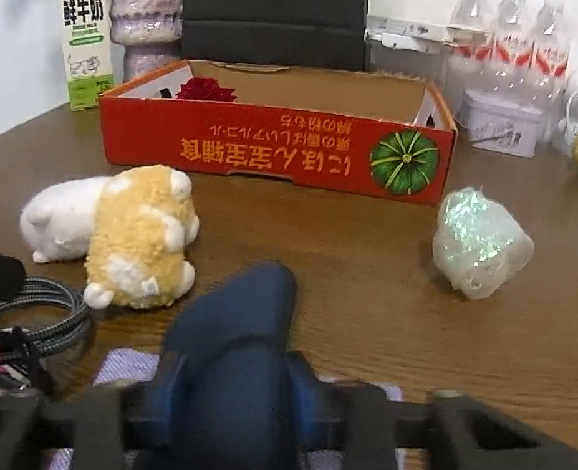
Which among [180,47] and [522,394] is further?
[180,47]

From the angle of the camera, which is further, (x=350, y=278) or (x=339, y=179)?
(x=339, y=179)

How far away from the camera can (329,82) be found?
569 mm

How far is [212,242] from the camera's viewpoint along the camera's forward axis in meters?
0.319

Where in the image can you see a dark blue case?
(234,340)

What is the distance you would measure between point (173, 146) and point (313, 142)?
0.421 ft

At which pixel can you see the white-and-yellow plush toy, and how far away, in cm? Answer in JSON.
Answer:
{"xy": [122, 234], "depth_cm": 22.8}

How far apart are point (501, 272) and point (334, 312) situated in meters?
0.105

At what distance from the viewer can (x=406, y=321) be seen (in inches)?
10.17

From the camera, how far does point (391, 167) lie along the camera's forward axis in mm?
379

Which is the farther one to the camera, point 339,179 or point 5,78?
point 5,78

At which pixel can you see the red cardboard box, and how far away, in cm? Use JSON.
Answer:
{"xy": [278, 156], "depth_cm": 39.5}

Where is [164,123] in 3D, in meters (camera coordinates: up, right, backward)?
(0.101, -0.110, -0.398)

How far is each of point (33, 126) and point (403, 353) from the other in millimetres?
570

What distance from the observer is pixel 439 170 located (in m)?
0.372

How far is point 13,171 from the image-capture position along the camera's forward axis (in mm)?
424

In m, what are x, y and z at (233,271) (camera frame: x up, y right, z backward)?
(-0.023, -0.035, -0.289)

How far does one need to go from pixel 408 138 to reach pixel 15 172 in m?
0.385

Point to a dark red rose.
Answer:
(206, 91)

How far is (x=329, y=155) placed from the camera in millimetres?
385

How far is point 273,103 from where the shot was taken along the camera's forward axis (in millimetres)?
596
